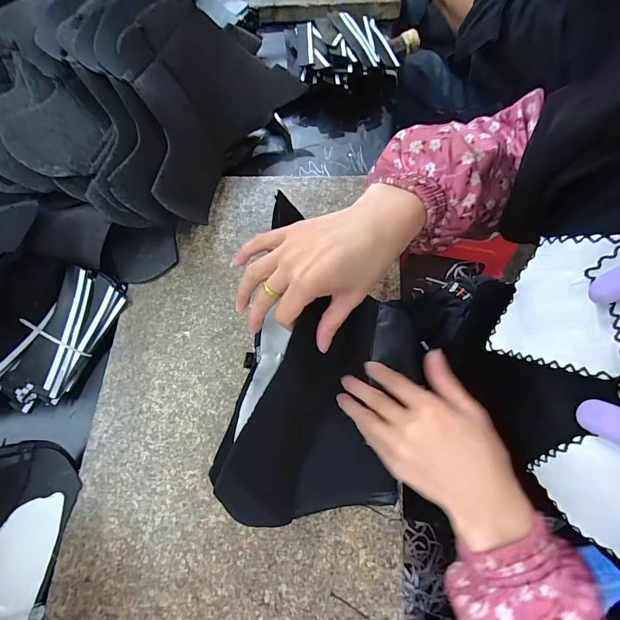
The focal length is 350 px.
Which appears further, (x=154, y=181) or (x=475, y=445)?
(x=154, y=181)

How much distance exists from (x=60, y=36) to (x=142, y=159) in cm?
11.1

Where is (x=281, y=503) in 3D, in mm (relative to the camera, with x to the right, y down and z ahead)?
(-23, 153, 262)

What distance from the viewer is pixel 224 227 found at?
1.343 ft

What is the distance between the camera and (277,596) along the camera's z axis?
266 mm

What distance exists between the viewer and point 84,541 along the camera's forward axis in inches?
11.44

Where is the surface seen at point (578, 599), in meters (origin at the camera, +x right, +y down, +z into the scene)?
(0.154, 0.166, 0.190)

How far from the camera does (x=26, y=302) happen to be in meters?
0.364

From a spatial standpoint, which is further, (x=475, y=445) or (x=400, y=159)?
(x=400, y=159)

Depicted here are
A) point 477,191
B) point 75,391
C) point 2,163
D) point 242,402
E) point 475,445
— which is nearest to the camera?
point 475,445

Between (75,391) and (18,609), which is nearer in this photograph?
(18,609)

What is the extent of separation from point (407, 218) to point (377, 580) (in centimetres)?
28.2

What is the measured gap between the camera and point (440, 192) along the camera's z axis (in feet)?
0.831

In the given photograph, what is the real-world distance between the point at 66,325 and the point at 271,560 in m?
0.306

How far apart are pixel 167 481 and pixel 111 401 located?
10.0 centimetres

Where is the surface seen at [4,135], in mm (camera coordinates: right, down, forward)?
(-276, -156, 321)

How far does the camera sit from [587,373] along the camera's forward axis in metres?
0.198

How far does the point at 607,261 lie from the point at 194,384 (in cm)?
33.1

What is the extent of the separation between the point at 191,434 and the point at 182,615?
0.142 m

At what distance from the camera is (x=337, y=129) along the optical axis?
48.1 centimetres

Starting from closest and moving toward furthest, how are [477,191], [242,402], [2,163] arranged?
[477,191] < [242,402] < [2,163]

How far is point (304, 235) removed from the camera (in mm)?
255

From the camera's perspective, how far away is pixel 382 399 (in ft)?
0.914
